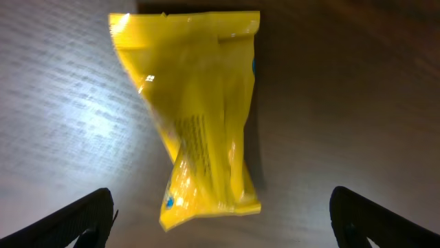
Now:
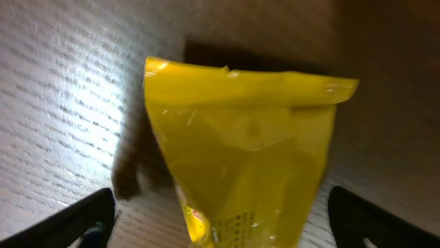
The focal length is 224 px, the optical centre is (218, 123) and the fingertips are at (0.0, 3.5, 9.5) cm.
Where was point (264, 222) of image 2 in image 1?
[212, 120]
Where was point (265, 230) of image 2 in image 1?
[214, 127]
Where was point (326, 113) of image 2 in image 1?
[249, 42]
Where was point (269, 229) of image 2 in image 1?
[217, 127]
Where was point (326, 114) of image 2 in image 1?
[249, 43]
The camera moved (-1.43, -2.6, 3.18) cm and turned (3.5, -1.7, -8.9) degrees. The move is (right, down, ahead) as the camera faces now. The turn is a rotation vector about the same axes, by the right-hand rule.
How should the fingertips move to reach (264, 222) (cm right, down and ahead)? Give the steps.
Match in image 1: (212, 120)
Lens distortion: small
Without the rotation = (212, 120) rotated by (-3.5, 1.7, 8.9) degrees = (218, 133)
Disparity in y = 133 - 222 = -89 px
Pixels from centre = 133 - 123 = 10 px
Depth = (focal length * move down - pixels from centre * move ahead) / disparity = (224 * (-2.6) - 10 * 3.18) / (-89) = (-582.4 - 31.8) / (-89) = -614.2 / (-89) = 6.9 cm
Right of the camera = (x - centre x) * depth / focal length = (264 - 218) * 6.9 / 224 = 1.4 cm
Down from the camera = (y - centre y) * depth / focal length = (222 - 123) * 6.9 / 224 = 3.0 cm
From the fingertips = (right, down, depth) - fingertips = (1.4, 3.0, 6.9) - (0.0, 3.5, 9.5) = (1.4, -0.5, -2.6) cm
Would the fingertips close on that exact spot? maybe
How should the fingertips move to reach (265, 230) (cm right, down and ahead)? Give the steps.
Match in image 1: (214, 127)
Lens distortion: small
Without the rotation = (214, 127) rotated by (-3.5, 1.7, 8.9) degrees = (219, 141)
Disparity in y = 141 - 230 = -89 px
Pixels from centre = 141 - 123 = 18 px
Depth = (focal length * move down - pixels from centre * move ahead) / disparity = (224 * (-2.6) - 18 * 3.18) / (-89) = (-582.4 - 57.24) / (-89) = -639.64 / (-89) = 7.2 cm
Right of the camera = (x - centre x) * depth / focal length = (265 - 218) * 7.2 / 224 = 1.5 cm
Down from the camera = (y - centre y) * depth / focal length = (230 - 123) * 7.2 / 224 = 3.4 cm
From the fingertips = (right, down, depth) - fingertips = (1.5, 3.4, 7.2) - (0.0, 3.5, 9.5) = (1.5, -0.1, -2.3) cm
Would the fingertips close on that exact spot? yes
